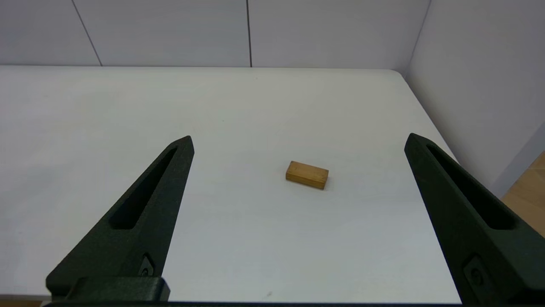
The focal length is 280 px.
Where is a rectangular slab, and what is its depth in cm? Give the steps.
Position in the image: (306, 174)
Edge pixels: (287, 169), (326, 180)
Apparent size = sqrt((326 - 287)^2 + (180 - 169)^2) = 41 px
Physical size: about 5.5 cm
Depth = focal length * physical size / apparent size = 280 * 5.5 / 41 = 37.6 cm
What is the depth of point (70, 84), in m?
0.618
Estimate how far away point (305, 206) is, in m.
0.353
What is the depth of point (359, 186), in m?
0.376
